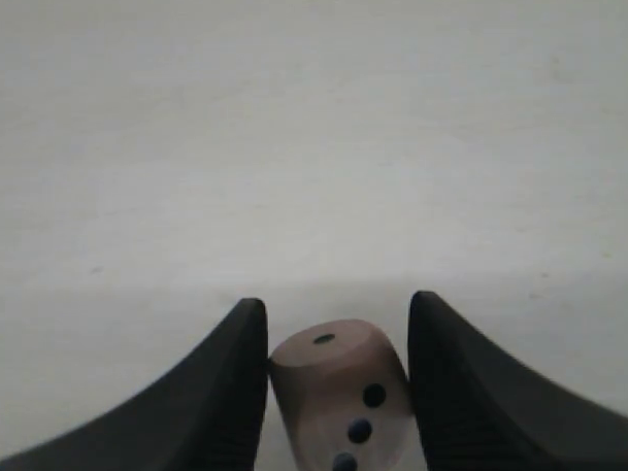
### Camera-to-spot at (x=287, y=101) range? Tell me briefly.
The camera is 222 millimeters from the spot at (x=287, y=101).

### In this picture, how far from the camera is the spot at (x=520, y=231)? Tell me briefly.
Depth: 208 millimeters.

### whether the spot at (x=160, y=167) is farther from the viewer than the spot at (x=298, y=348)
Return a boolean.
True

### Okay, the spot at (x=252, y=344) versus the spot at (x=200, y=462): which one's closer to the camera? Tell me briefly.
Pretty sure it's the spot at (x=200, y=462).

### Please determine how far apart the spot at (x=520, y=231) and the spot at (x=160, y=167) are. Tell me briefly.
Roughly 155 millimeters in a straight line.

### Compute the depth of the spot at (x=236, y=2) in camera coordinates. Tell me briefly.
I'd say 228 millimeters.

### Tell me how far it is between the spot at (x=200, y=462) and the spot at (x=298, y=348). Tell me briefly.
58 millimeters or so.

